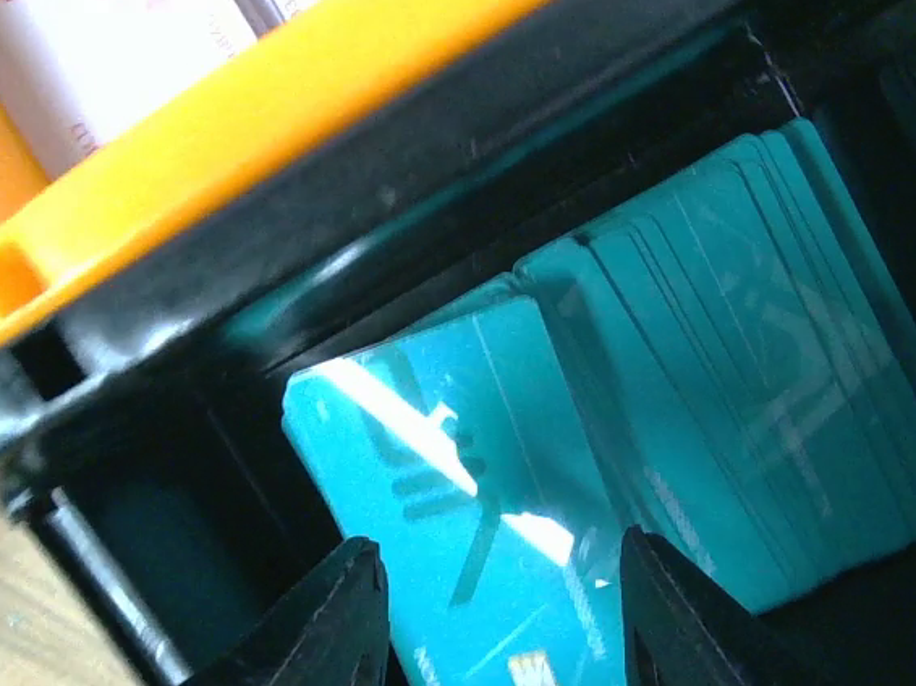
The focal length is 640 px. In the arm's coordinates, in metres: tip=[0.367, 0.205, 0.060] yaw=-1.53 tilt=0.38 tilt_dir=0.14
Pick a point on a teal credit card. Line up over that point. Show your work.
Teal credit card: at (439, 439)
Going straight down, the gripper lands at: (510, 505)
Offset right in the image: about -0.014 m
Offset up in the image: about 0.014 m
Image right, in the arm's axes = (cos(yaw), sin(yaw)) = (cos(-1.53), sin(-1.53)) = (0.041, -0.999)
Image up, in the arm's axes = (-sin(yaw), cos(yaw)) = (0.999, 0.041)
Move = offset right * image right + offset up * image up = -0.014 * (0.041, -0.999) + 0.014 * (0.999, 0.041) = (0.013, 0.015) m
Goal = tip + move = (0.367, 0.205) + (0.013, 0.015) = (0.380, 0.220) m
Distance to move = sqrt(0.013^2 + 0.015^2) = 0.01985 m
Lined up before the move (within 0.02 m)? 0.01985 < 0.02, so yes
